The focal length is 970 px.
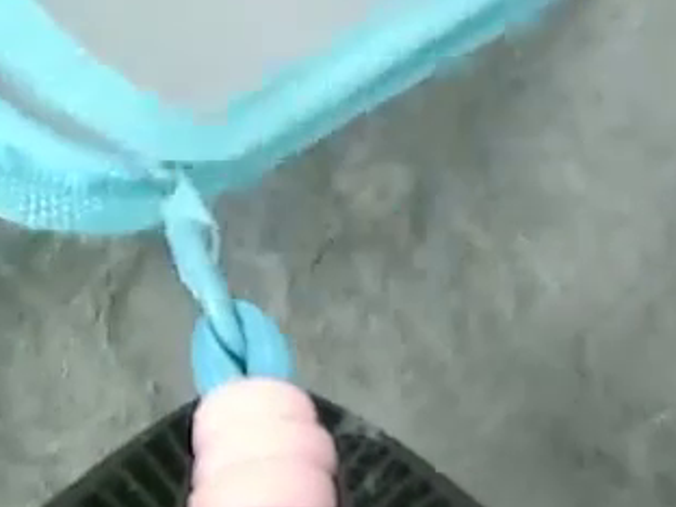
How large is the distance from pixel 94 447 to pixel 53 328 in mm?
35

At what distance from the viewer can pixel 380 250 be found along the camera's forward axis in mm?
292

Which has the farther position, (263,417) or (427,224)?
(427,224)

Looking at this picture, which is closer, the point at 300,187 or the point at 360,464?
the point at 360,464

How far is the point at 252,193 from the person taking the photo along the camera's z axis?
287 mm

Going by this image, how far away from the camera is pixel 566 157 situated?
1.014 feet

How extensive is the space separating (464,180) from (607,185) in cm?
4.7

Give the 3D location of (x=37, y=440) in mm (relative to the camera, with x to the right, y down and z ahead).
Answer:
(-81, 51, 264)

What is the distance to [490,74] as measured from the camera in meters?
0.310

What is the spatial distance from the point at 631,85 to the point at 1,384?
0.214m

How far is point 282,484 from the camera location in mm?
108

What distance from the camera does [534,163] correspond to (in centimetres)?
30.7

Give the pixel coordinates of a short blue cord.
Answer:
[206, 289]

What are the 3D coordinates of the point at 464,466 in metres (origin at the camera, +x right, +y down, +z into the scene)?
(0.037, 0.062, 0.284)

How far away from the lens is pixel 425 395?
0.286m

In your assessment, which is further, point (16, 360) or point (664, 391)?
point (664, 391)

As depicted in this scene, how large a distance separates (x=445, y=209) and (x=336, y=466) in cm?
18.9

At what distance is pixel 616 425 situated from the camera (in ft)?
0.966
